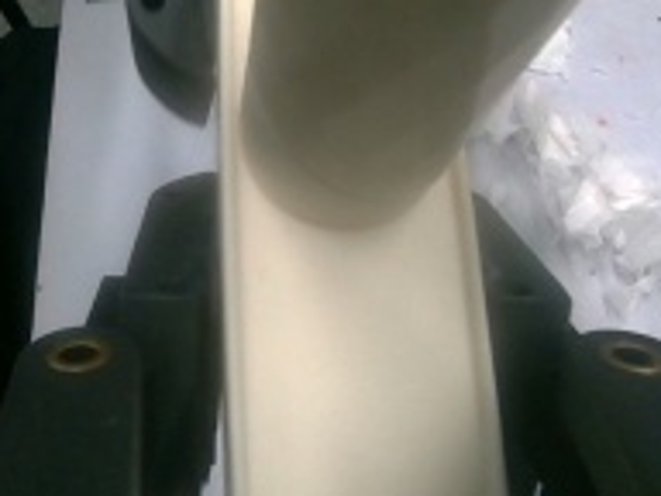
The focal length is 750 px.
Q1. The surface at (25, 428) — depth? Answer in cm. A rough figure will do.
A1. It's roughly 6 centimeters from the lens.

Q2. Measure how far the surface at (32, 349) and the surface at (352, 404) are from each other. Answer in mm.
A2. The distance is about 32 millimeters.

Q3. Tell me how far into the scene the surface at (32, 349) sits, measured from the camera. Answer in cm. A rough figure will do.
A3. Estimated at 7 centimeters.

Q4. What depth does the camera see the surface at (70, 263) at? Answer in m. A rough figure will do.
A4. Roughly 0.21 meters.

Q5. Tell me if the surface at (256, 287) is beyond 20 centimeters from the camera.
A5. no

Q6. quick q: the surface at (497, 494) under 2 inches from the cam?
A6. no

